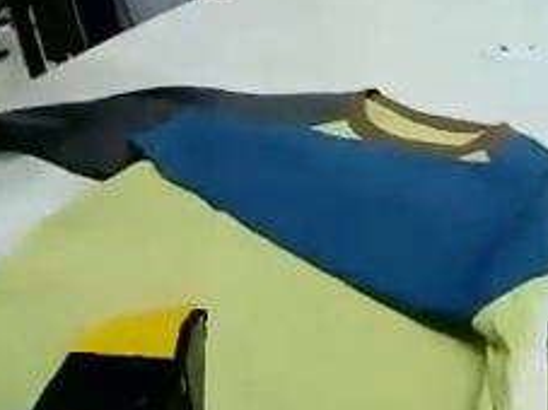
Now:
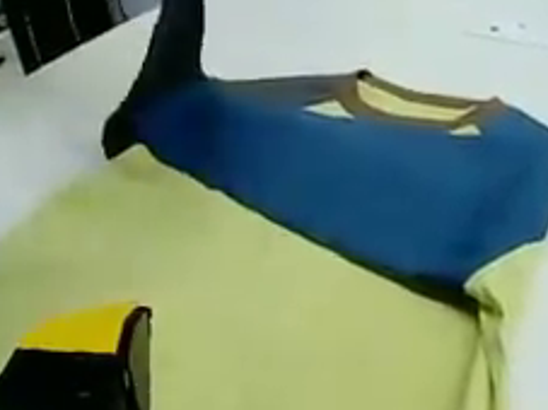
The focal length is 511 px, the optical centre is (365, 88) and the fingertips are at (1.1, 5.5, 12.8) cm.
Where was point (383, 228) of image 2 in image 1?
[391, 258]
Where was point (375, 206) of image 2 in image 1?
[383, 234]
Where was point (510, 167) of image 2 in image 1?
[519, 197]
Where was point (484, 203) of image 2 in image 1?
[492, 234]
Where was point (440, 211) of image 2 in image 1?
[448, 241]
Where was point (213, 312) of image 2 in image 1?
[220, 339]
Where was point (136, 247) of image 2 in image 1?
[142, 269]
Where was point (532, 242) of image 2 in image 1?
[540, 276]
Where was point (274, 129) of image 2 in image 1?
[281, 149]
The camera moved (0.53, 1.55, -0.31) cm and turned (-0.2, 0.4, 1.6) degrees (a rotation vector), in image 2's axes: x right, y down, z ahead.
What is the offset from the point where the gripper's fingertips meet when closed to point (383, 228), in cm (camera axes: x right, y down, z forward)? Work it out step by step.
Match in image 1: (391, 258)
Lens distortion: too large to triangulate
Depth by eye ~ 28.4 cm
Right of the camera ~ 1.0 cm
Down from the camera ~ 8.0 cm
Offset = (right, down, depth) - fingertips = (1.0, 8.0, 28.4) - (1.1, 5.5, 12.8) = (-0.1, 2.5, 15.6) cm
Between the fingers? no
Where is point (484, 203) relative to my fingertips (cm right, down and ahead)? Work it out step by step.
Match in image 1: (492, 234)
Lens distortion: too large to triangulate
Depth by eye ~ 29.1 cm
Right of the camera ~ 7.0 cm
Down from the camera ~ 6.9 cm
Offset = (right, down, depth) - fingertips = (7.0, 6.9, 29.1) - (1.1, 5.5, 12.8) = (5.9, 1.4, 16.3) cm
Between the fingers? no
